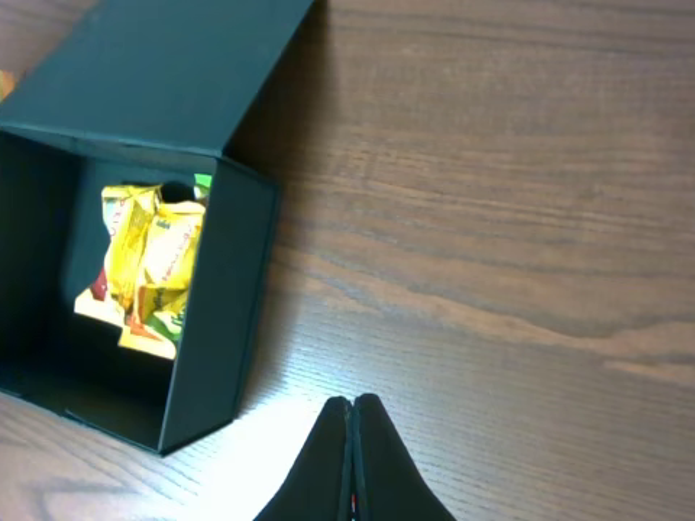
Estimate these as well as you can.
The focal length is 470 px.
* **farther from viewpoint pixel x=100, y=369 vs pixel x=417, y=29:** Pixel x=100, y=369
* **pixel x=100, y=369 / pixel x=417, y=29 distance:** 0.362 meters
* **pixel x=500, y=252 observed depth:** 0.303 meters
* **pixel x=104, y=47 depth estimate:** 0.354 meters
